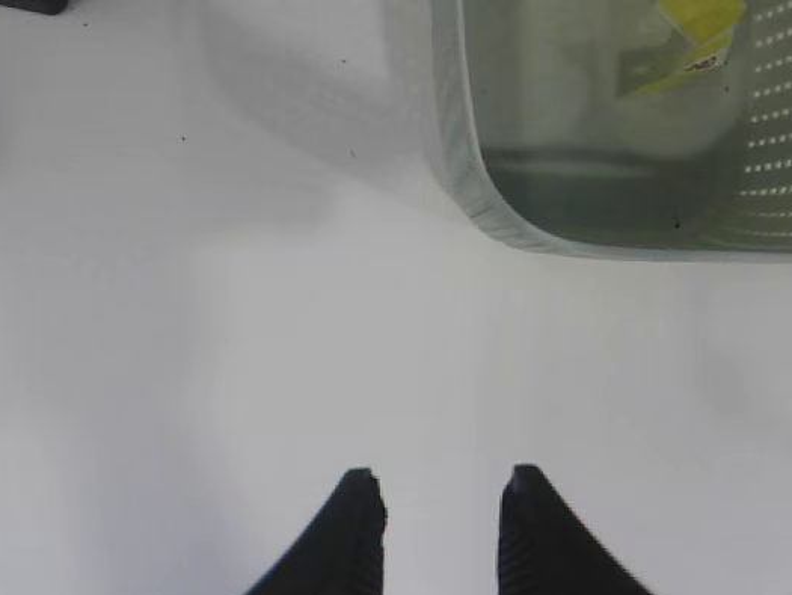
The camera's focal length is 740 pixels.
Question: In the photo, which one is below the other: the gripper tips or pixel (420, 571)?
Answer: pixel (420, 571)

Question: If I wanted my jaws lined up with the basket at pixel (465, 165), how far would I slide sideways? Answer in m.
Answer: right by 0.011 metres

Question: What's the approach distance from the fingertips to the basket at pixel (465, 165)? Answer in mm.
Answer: 131 millimetres

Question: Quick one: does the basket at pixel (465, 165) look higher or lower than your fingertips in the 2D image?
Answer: higher

